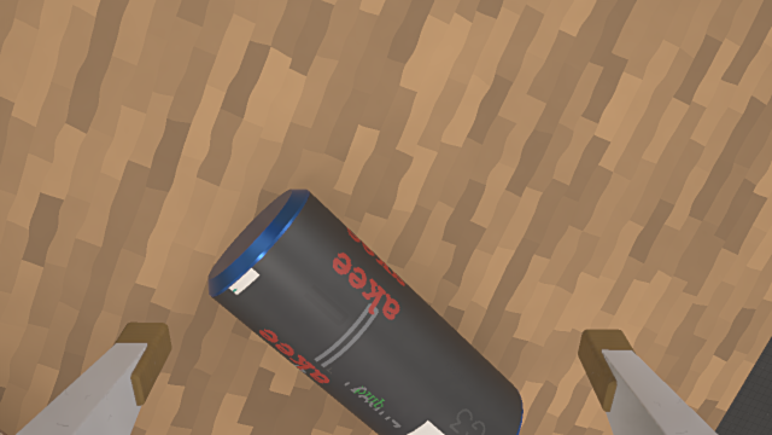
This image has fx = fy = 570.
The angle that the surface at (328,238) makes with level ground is 55 deg.
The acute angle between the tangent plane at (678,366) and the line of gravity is 90 deg.
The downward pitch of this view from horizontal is 73 deg.
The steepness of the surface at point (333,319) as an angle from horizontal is 8 deg.
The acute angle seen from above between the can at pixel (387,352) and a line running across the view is 46 deg.
